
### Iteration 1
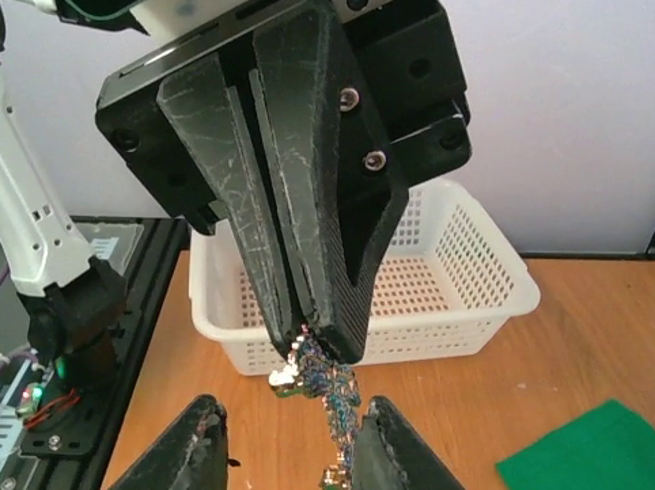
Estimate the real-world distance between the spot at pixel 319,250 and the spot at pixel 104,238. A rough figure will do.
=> 735 mm or so.
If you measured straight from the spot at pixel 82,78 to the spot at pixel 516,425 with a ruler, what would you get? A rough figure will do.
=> 664 mm or so.
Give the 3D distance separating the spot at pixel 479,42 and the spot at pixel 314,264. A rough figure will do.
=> Just about 645 mm.

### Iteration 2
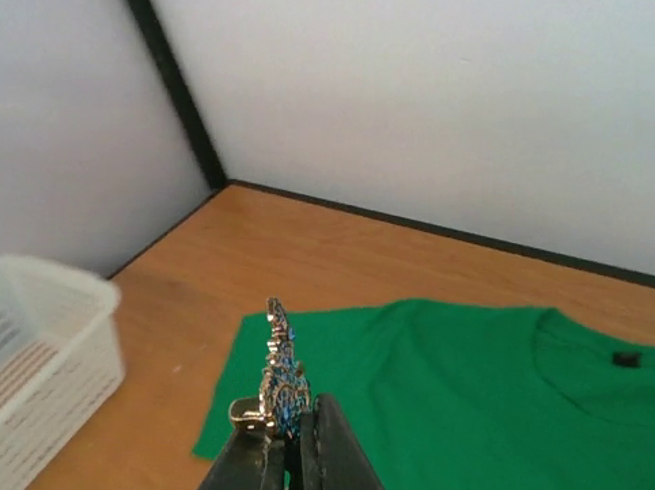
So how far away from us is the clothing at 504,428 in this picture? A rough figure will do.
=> Approximately 408 mm.
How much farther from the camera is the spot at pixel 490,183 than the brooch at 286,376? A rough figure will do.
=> Depth difference is 470 mm.
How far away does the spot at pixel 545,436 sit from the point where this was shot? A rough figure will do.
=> It's roughly 396 mm from the lens.
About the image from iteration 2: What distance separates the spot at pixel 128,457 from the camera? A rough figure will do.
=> Around 467 mm.
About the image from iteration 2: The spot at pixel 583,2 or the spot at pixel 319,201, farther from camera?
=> The more distant is the spot at pixel 319,201.
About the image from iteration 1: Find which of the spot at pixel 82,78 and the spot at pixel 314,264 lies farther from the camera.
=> The spot at pixel 82,78, I'd say.
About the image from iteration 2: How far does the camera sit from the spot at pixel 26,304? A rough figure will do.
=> The camera is 612 mm from the spot at pixel 26,304.
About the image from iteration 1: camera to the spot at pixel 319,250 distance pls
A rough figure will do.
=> 102 mm, roughly.
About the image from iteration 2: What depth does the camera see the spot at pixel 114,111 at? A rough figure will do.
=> It's roughly 730 mm from the lens.
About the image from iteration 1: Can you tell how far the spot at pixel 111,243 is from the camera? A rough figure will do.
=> 753 mm, roughly.
